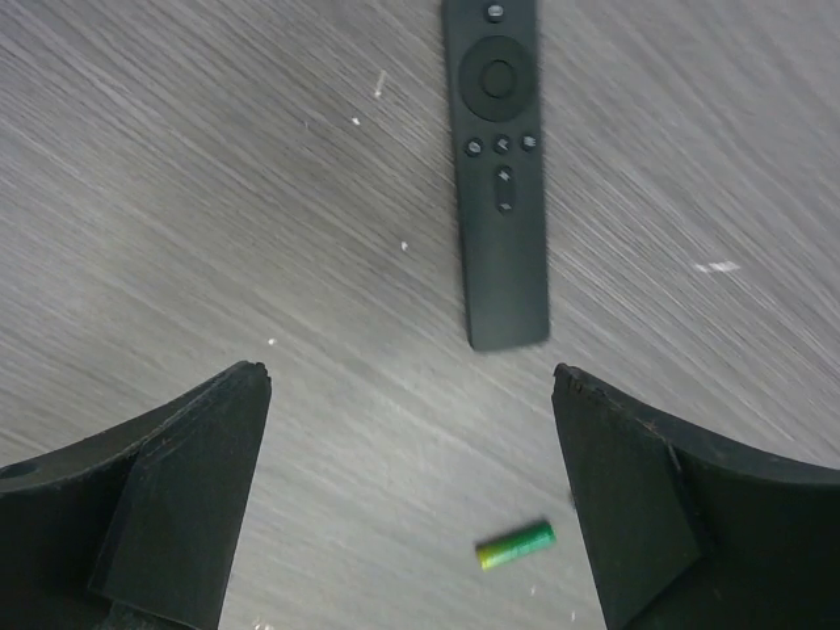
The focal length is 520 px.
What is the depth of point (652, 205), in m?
0.243
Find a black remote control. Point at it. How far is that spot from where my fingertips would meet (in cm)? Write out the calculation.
Where the fingertips would meet: pixel (409, 380), depth ≈ 14.9 cm
Black remote control: pixel (491, 36), depth ≈ 20.1 cm
Forward = object depth − fingertip depth = 20.1 − 14.9 = 5.2 cm
Right of the fingertips ≈ 3.1 cm
Down from the fingertips ≈ -12.9 cm
Distance = √(forward² + right² + down²) = √(5.2² + 3.1² + (-12.9)²) = 14.2 cm
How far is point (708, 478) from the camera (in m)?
0.073
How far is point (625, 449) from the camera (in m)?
0.101
